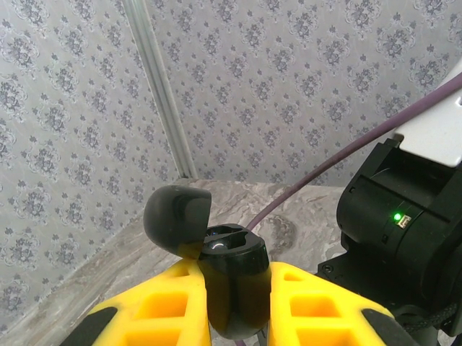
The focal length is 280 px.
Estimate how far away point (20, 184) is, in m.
0.523
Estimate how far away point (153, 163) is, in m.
0.828
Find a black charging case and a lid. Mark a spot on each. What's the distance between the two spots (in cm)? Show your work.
Black charging case: pixel (232, 281), depth ≈ 7.4 cm
Lid: pixel (177, 216), depth ≈ 7.7 cm
Difference across the image ≈ 2.2 cm
Depth difference = 7.7 - 7.4 = 0.3 cm
Total distance = √(difference across the image² + depth difference²) = √(2.2² + 0.3²) = 2.2 cm
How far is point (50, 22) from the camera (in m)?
0.562
